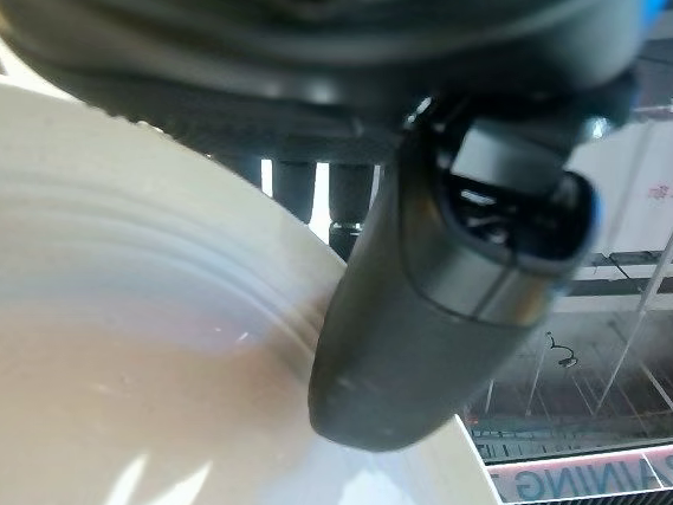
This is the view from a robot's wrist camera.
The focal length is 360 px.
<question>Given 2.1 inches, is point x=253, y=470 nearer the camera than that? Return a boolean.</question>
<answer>False</answer>
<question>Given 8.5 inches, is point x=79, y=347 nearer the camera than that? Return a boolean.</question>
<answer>True</answer>
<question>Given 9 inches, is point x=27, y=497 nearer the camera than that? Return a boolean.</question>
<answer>True</answer>
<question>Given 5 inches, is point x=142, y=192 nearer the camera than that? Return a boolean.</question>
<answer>True</answer>
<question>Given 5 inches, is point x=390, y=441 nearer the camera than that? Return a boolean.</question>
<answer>True</answer>
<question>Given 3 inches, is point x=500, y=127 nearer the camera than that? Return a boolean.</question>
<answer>True</answer>
